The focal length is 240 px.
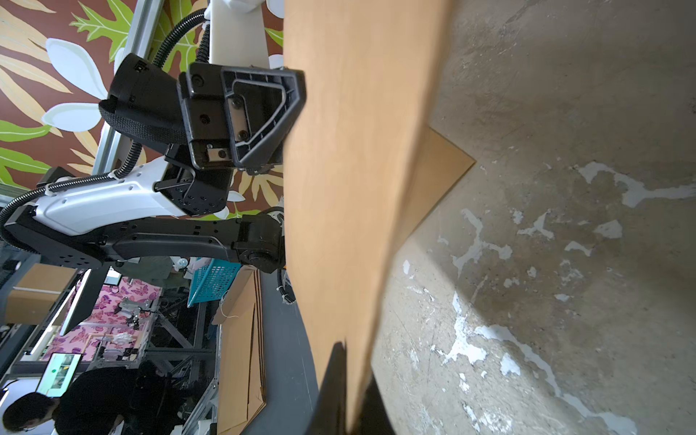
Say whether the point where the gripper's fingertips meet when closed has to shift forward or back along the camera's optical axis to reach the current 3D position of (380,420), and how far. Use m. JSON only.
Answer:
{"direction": "back", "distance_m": 0.034}

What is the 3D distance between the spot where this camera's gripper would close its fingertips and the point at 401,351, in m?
0.237

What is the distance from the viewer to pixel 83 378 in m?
1.906

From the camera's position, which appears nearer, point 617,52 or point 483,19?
point 617,52

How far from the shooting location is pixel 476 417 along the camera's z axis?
22.0cm

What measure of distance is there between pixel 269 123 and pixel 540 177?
25.3cm

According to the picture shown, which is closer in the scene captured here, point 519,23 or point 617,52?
point 617,52

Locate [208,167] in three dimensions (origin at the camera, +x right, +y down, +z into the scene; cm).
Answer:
(-11.0, -3.6, 19.4)

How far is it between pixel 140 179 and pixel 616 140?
0.477 meters

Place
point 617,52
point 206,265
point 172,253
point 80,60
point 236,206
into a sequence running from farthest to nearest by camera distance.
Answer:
1. point 206,265
2. point 236,206
3. point 80,60
4. point 172,253
5. point 617,52

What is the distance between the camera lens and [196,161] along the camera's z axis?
187mm

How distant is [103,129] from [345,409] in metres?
0.739

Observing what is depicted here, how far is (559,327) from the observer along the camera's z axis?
0.195m

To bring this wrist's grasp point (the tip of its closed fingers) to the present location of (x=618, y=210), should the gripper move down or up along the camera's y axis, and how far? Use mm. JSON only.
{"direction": "up", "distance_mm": 55}

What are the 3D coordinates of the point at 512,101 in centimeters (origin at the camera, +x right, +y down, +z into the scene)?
(19.1, -12.4, 28.2)

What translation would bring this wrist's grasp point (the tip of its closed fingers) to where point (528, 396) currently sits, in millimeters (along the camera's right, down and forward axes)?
(147, 85, 102)

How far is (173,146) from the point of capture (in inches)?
9.62

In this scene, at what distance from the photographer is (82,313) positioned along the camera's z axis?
2.485ft

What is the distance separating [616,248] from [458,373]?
0.539 ft

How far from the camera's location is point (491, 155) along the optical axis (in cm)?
28.2

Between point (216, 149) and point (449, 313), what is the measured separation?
270 mm

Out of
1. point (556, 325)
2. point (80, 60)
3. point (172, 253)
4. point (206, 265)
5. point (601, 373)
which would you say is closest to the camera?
point (601, 373)

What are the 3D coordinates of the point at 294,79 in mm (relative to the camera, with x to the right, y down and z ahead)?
(-32, -78, 149)

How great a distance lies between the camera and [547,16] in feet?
0.915

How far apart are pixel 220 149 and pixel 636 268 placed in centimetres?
31.6

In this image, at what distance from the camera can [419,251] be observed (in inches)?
12.55

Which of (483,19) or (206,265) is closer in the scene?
(483,19)
